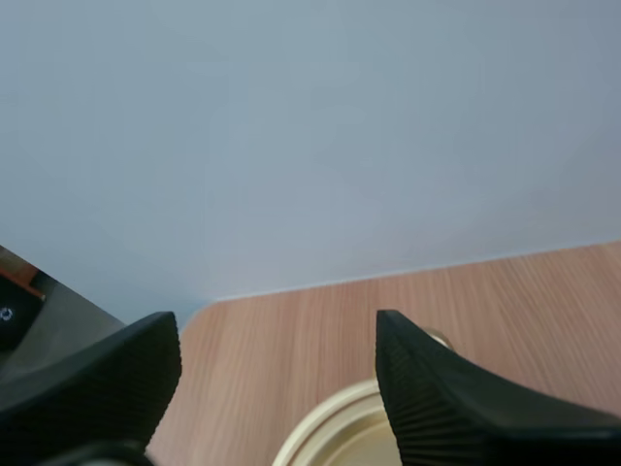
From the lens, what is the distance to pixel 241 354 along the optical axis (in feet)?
1.230

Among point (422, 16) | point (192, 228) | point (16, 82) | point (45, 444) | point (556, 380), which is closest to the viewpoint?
point (45, 444)

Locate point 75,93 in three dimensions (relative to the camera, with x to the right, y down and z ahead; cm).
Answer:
(-15.7, -9.0, 24.3)

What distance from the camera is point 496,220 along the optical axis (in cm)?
31.0

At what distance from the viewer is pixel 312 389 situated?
325mm

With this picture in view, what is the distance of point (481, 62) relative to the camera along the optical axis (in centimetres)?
21.4

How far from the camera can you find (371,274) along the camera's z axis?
0.376 meters

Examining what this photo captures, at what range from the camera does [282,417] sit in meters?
0.318

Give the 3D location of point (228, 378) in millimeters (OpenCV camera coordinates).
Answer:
(-85, 141, 362)

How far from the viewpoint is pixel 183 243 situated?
35.5cm

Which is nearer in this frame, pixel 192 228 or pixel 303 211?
pixel 303 211

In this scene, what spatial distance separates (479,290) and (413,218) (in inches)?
3.57

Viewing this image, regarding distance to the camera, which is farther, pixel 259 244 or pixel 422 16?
pixel 259 244

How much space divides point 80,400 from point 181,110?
21.3 cm

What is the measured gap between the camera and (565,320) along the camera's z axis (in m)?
0.290

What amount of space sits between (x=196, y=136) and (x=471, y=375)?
0.241 metres

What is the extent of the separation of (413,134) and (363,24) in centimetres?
7.9

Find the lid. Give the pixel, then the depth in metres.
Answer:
(330, 432), 0.224 metres
